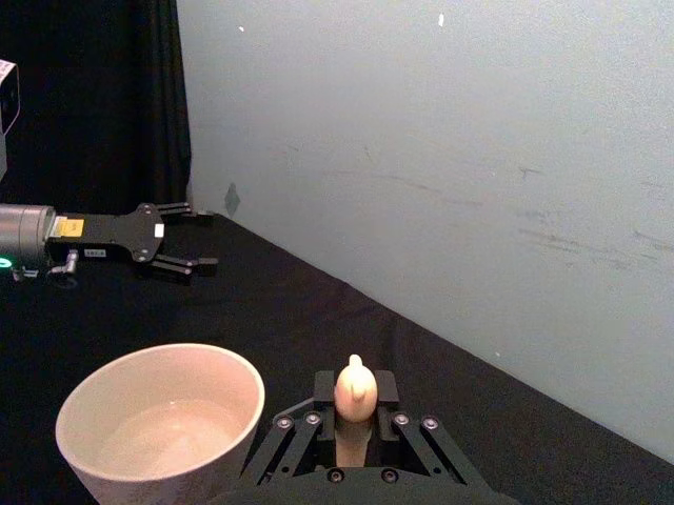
How far is the spot at pixel (512,387) from me, looking through this camera?
42.8 centimeters
How far is the spot at pixel (399,346) from me, looking through this camera?
48.7 centimeters
How far is the spot at pixel (607,344) from me, looking through this camera?
38.2 centimeters
How far is the spot at pixel (533,402) from me, looking through this camera?
41.0 centimeters
How far is the spot at pixel (423,64) from me, looking through this camera?
47.0 centimeters
How far is the spot at pixel (597,206) from me, looking through this camera?
36.5 centimeters
Estimate how far the spot at pixel (597,206) lies from the spot at pixel (201,183) in the physical scene.
84.0 centimeters
